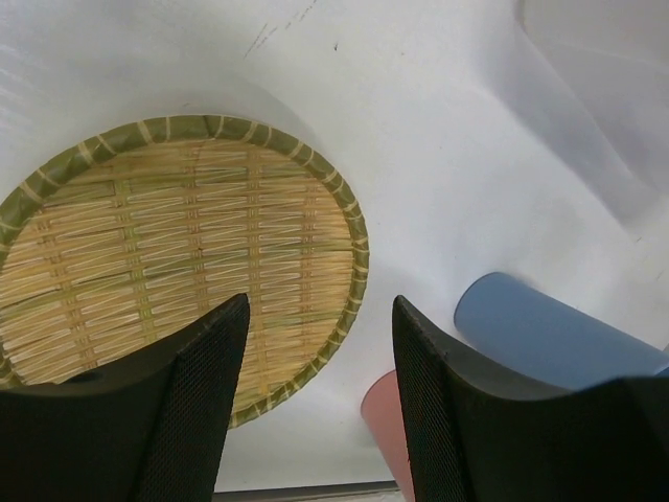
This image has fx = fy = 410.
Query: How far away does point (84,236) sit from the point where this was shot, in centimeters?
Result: 16.0 cm
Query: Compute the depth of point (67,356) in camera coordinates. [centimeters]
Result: 17.9 cm
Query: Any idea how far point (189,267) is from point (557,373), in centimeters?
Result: 22.3 cm
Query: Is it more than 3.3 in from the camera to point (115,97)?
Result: yes
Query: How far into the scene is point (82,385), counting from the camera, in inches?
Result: 2.7 in
